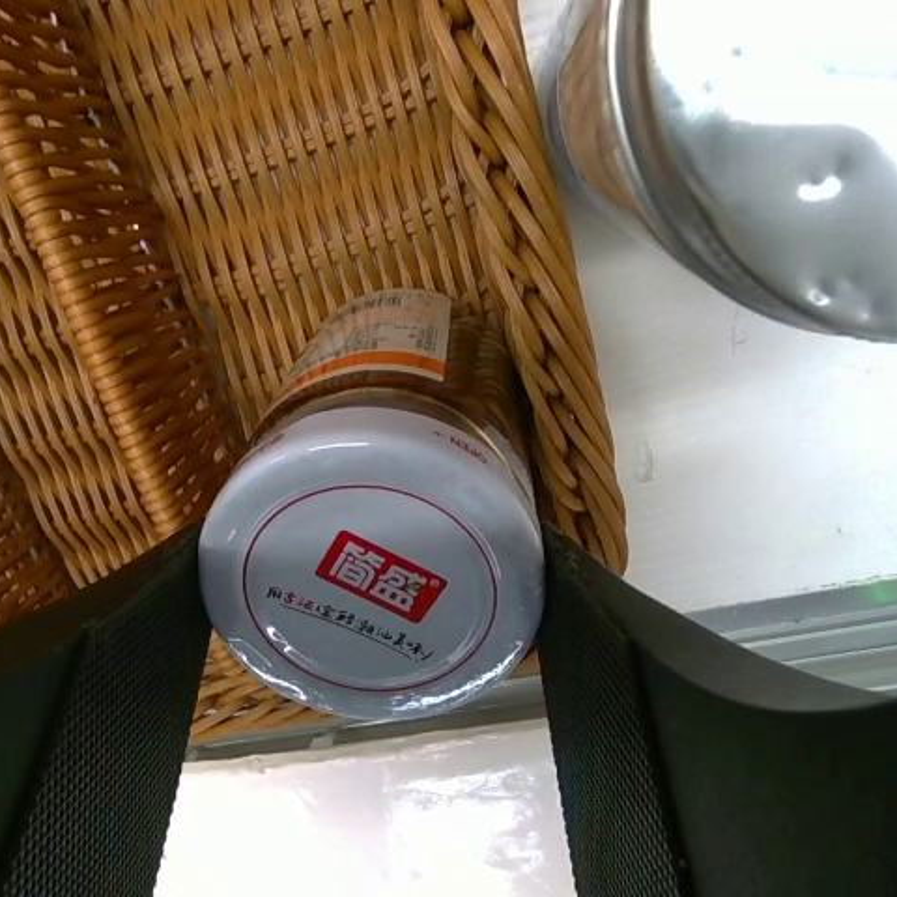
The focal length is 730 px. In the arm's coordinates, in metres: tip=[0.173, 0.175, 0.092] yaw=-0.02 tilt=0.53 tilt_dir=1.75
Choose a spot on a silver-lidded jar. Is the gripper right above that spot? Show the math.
Silver-lidded jar: at (808, 150)
Going straight down, the gripper lands at: (376, 540)
Offset right in the image ≈ 0.046 m
Offset up in the image ≈ 0.072 m
Image right, in the arm's axes = (cos(yaw), sin(yaw)) = (cos(-0.02), sin(-0.02)) = (1.000, -0.020)
Image up, in the arm's axes = (-sin(yaw), cos(yaw)) = (0.020, 1.000)
Move = offset right × image right + offset up × image up = 0.046 × (1.000, -0.020) + 0.072 × (0.020, 1.000) = (0.047, 0.071) m
Goal = tip + move = (0.173, 0.175) + (0.047, 0.071) = (0.220, 0.246) m
Length of the move = √(0.047² + 0.071²) = 0.085 m
Lined up (within 0.02 m)? 0.085 ≥ 0.02, so no
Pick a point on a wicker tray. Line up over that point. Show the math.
Wicker tray: at (94, 215)
Going straight down, the gripper lands at: (376, 540)
Offset right in the image ≈ -0.073 m
Offset up in the image ≈ 0.061 m
Image right, in the arm's axes = (cos(yaw), sin(yaw)) = (cos(-0.02), sin(-0.02)) = (1.000, -0.020)
Image up, in the arm's axes = (-sin(yaw), cos(yaw)) = (0.020, 1.000)
Move = offset right × image right + offset up × image up = -0.073 × (1.000, -0.020) + 0.061 × (0.020, 1.000) = (-0.072, 0.062) m
Goal = tip + move = (0.173, 0.175) + (-0.072, 0.062) = (0.101, 0.237) m
Length of the move = √((-0.072)² + 0.062²) = 0.095 m
Already lined up (within 0.02 m)? 0.095 ≥ 0.02, so no
